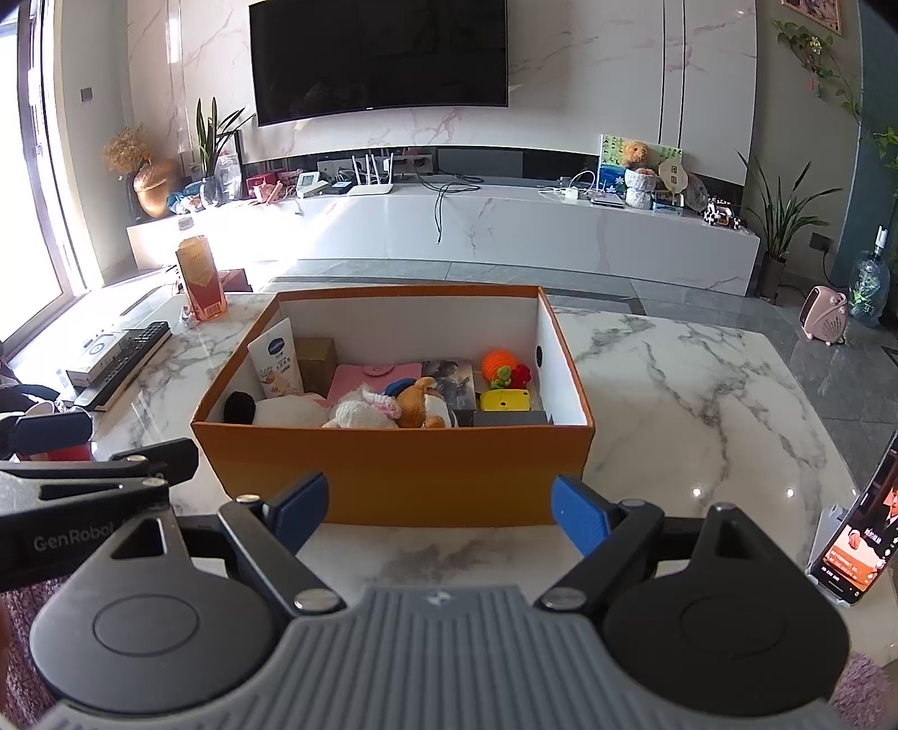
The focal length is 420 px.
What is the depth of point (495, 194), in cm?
165.0
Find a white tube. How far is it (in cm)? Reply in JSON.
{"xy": [275, 363], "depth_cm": 38.8}
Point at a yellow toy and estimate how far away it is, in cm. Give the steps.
Location: (505, 400)
Opposite edges: (480, 400), (529, 400)
Span in pixels = 529 − 480 = 49 px
Real span ≈ 5.1 cm
Distance from the camera = focal length × real span ÷ span in pixels = 420 × 5.1 ÷ 49 = 43.7 cm
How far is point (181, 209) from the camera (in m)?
1.870
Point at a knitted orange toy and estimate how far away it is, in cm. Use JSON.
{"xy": [497, 365], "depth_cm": 45.4}
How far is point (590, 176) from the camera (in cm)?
171.3
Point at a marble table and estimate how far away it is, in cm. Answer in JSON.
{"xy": [702, 405], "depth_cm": 44.4}
